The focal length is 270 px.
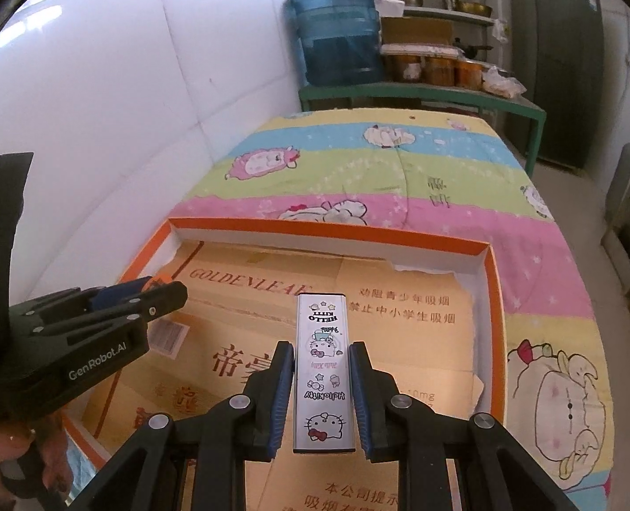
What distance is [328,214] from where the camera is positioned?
265 mm

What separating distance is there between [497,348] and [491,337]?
13 mm

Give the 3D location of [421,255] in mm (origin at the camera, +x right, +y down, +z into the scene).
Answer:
(79, -1, 192)

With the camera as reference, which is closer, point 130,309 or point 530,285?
point 130,309

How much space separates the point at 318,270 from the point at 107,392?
0.211m

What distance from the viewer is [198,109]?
386 mm

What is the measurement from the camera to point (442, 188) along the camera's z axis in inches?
10.95

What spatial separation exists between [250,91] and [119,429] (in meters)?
0.635

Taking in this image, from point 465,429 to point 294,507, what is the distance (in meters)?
0.107

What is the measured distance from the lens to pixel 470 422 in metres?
0.058

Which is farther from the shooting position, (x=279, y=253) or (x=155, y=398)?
(x=279, y=253)

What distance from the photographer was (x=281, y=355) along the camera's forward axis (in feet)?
0.347

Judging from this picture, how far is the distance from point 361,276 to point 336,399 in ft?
0.373

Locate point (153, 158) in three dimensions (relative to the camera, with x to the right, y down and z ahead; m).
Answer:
(-0.226, -0.140, 0.319)

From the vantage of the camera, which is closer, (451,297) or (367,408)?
(367,408)

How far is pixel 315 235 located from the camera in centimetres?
21.6

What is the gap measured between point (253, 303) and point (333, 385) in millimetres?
110

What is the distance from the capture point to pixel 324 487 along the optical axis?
0.343 feet

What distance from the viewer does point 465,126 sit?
427 millimetres

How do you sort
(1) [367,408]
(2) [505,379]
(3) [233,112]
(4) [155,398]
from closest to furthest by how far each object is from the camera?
(1) [367,408] < (2) [505,379] < (4) [155,398] < (3) [233,112]

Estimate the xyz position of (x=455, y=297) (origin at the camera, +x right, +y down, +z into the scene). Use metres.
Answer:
(0.099, 0.028, 0.172)

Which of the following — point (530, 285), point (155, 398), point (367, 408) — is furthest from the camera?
point (530, 285)

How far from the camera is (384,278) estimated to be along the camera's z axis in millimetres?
197
